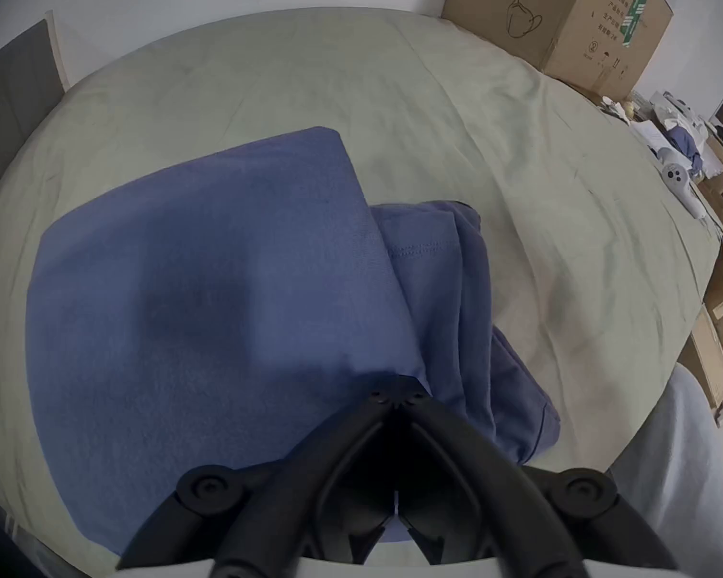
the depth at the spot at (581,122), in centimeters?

~29.2cm

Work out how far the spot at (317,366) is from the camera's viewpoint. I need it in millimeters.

~98mm

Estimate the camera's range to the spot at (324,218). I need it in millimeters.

~106mm

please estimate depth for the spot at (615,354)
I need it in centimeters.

~12.7cm

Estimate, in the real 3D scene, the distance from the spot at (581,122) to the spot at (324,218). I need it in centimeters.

~48.8cm

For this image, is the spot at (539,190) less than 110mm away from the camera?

no

